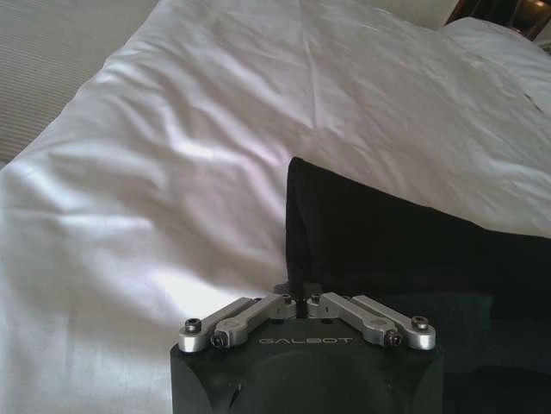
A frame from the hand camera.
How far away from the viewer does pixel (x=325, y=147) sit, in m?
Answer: 0.44 m
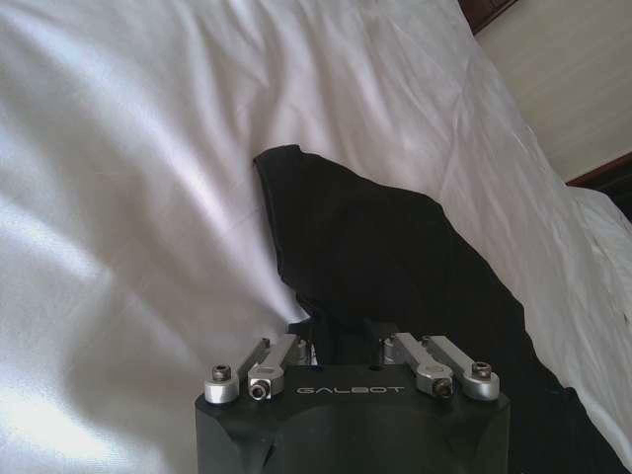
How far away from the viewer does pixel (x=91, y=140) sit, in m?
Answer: 0.17 m
